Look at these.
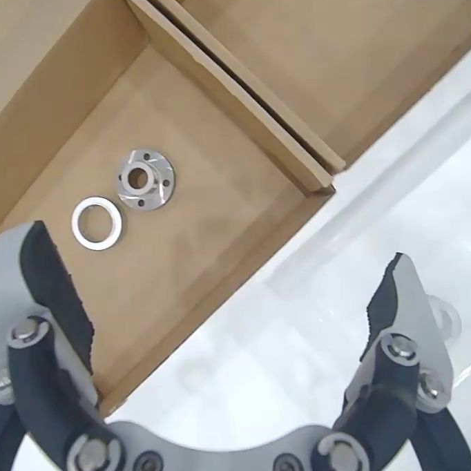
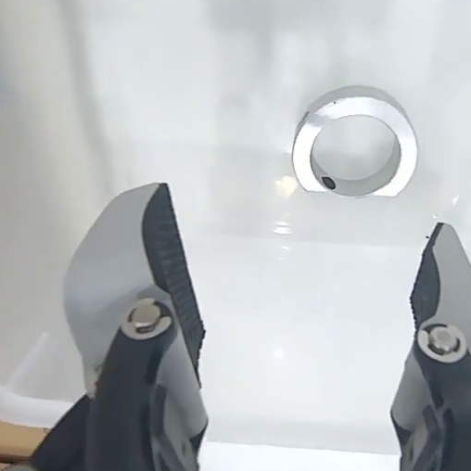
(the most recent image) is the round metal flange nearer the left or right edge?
right
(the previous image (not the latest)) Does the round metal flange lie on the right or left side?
left
